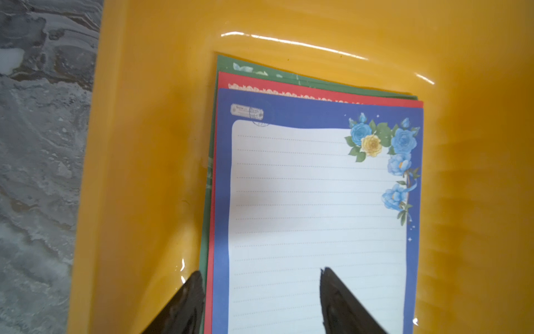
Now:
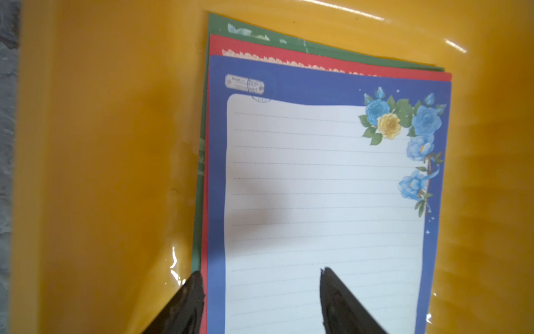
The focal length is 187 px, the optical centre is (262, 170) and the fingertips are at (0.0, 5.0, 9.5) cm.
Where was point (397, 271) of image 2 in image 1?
[384, 275]
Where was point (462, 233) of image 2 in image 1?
[440, 240]
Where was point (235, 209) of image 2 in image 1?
[238, 218]
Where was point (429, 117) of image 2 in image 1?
[406, 138]
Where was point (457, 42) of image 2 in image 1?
[426, 75]
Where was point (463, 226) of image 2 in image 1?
[440, 233]
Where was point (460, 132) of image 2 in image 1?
[433, 150]
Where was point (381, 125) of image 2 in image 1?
[365, 145]
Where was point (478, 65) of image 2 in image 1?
[445, 95]
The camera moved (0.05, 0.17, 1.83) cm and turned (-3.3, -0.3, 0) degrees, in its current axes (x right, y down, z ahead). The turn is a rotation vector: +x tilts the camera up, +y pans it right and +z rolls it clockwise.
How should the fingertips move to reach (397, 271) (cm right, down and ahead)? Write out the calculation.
In image 1: (384, 275)
Lens distortion: small
With the camera's turn undone = (384, 275) rotated by (3.3, 0.3, 0) degrees = (382, 262)
Shift in x = 382 − 397 = -15 px
Pixels from centre = 382 − 262 = 120 px
Depth = (focal length × move right − pixels from centre × move ahead) ÷ shift = (187 × 0.05 − 120 × 1.83) ÷ (-15) = (9.35 − 219.6) ÷ (-15) = -210.25 ÷ (-15) = 14.0 cm
Right of the camera ≈ 10.1 cm
Down from the camera ≈ 7.0 cm
Offset = (right, down, depth) − fingertips = (10.1, 7.0, 14.0) − (0.0, 5.0, 9.5) = (10.1, 2.0, 4.5) cm
Would the fingertips close on that exact spot? no
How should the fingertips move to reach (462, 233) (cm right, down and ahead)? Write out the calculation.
In image 1: (440, 240)
Lens distortion: small
With the camera's turn undone = (440, 240) rotated by (3.3, 0.3, 0) degrees = (438, 228)
Shift in x = 438 − 462 = -24 px
Pixels from centre = 438 − 262 = 176 px
Depth = (focal length × move right − pixels from centre × move ahead) ÷ shift = (187 × 0.05 − 176 × 1.83) ÷ (-24) = (9.35 − 322.08) ÷ (-24) = -312.73 ÷ (-24) = 13.0 cm
Right of the camera ≈ 14.0 cm
Down from the camera ≈ 4.0 cm
Offset = (right, down, depth) − fingertips = (14.0, 4.0, 13.0) − (0.0, 5.0, 9.5) = (14.0, -1.0, 3.5) cm
Would the fingertips close on that exact spot? no
